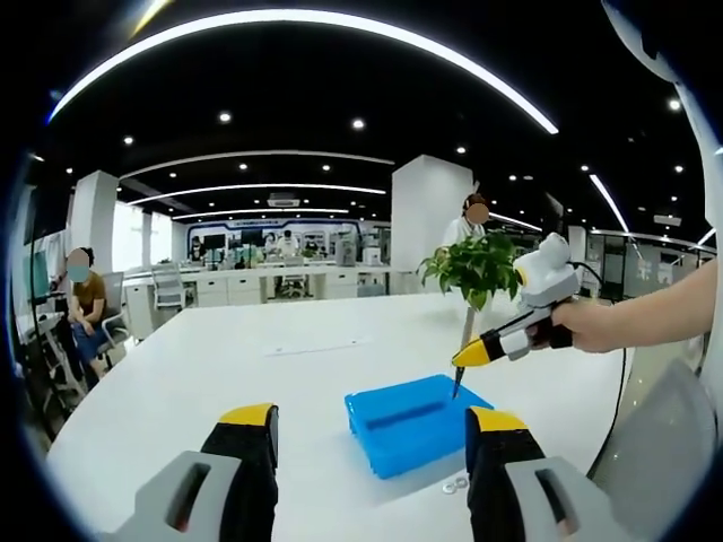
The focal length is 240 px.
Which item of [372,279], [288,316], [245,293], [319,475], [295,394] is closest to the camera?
[319,475]

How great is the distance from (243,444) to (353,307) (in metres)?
0.950

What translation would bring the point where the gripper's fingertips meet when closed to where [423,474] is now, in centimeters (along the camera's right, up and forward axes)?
(5.2, -15.0, 9.5)

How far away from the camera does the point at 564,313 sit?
199mm

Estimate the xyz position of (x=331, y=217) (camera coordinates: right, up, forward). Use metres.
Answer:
(-1.002, 1.758, 5.270)

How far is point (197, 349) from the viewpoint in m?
0.489

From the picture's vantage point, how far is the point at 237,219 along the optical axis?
4.818 metres

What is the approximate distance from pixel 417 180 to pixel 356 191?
2367 mm

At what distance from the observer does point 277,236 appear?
5054mm

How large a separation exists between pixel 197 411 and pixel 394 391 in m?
0.323

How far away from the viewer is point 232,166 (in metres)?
3.346

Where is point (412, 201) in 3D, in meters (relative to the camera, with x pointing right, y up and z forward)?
(0.572, 1.375, 3.360)

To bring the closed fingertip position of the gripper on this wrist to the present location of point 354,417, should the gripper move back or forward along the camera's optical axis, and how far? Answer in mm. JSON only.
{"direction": "forward", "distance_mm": 139}

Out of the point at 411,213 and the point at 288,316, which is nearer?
the point at 288,316

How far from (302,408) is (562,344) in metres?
0.385

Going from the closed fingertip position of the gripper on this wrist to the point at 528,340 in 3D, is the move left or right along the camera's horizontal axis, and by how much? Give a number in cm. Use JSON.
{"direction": "right", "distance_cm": 16.2}

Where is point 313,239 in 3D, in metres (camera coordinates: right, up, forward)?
(-1.404, 1.219, 5.241)

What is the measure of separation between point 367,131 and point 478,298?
3.105 meters

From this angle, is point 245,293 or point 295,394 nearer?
point 295,394

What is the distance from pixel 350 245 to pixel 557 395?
3.452m

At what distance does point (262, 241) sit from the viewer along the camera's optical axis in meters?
5.024

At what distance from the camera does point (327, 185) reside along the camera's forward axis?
15.514 ft

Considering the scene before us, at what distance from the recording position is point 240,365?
17.67 inches

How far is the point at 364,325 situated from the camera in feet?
2.538

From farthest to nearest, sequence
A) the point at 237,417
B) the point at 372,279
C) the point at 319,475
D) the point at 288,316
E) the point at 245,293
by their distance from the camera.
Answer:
the point at 372,279 → the point at 245,293 → the point at 288,316 → the point at 319,475 → the point at 237,417

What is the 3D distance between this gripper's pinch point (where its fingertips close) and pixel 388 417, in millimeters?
235
